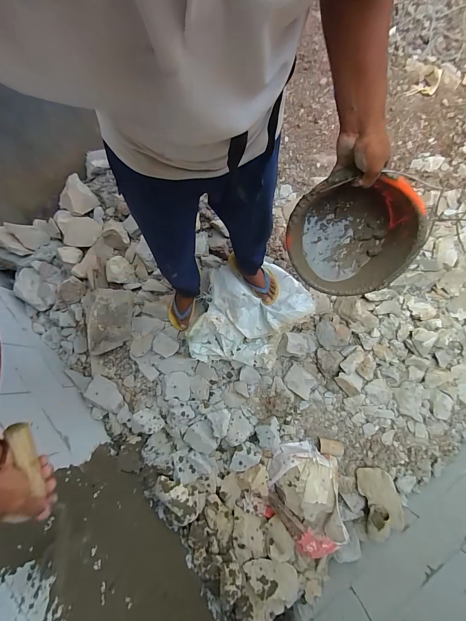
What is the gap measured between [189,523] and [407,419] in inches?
38.97

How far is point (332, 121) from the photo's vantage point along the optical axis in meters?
1.448

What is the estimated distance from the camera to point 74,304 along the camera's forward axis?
4.509 feet

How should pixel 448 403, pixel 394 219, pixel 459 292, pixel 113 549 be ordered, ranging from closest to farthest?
pixel 394 219 → pixel 113 549 → pixel 448 403 → pixel 459 292

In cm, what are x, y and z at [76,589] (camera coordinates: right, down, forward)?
(-34.2, 61.1, 64.3)

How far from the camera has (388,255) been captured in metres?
0.604

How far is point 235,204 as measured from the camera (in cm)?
71.4

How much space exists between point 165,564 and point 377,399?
1004 millimetres

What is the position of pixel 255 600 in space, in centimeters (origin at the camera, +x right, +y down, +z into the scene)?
(8.0, 102.0, 103.3)

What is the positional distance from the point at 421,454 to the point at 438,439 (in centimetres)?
9.4

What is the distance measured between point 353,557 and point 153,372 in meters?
1.045

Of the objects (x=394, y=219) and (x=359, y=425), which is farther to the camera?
(x=359, y=425)

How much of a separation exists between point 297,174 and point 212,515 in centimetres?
153.1

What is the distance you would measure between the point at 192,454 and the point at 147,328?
1.843 ft

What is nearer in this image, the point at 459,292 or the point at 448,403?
the point at 448,403

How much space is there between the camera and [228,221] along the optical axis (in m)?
0.866

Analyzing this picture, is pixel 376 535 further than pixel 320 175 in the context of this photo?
No

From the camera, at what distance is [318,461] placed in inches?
44.59

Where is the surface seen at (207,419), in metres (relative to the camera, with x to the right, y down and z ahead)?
(-0.105, 0.455, 1.229)

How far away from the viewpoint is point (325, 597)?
105.7cm

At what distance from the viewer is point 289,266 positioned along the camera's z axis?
1346 mm

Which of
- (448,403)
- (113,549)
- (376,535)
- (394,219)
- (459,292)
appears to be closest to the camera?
(394,219)

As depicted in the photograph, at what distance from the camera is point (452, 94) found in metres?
1.550
